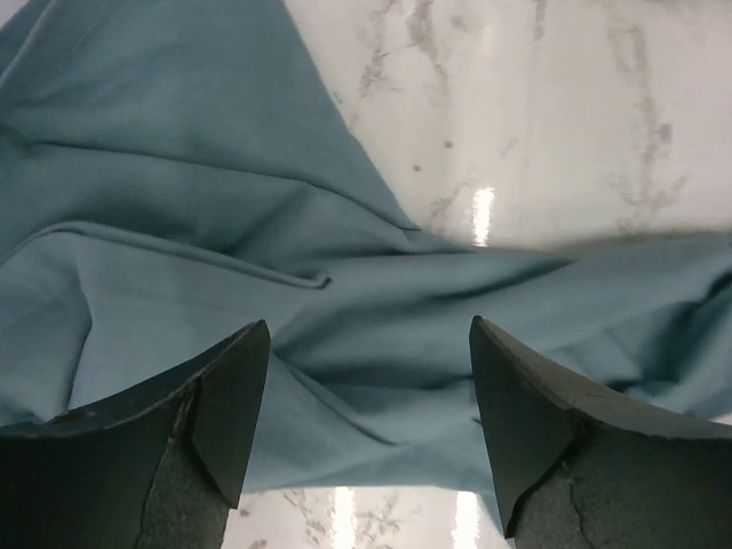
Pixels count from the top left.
Pixel x=652, y=228 is at a depth of 31.4 cm.
Of pixel x=52, y=520 and pixel x=279, y=191, the shallower in depth is pixel x=52, y=520.
From the lens, pixel x=255, y=467 is about 25.0 cm away.
Pixel x=699, y=459 lies at roughly 4.6 cm from the camera.
Pixel x=499, y=285 lies at roughly 28.0 cm from the camera.
Pixel x=264, y=225 appears at a camera distance of 22.3 cm.
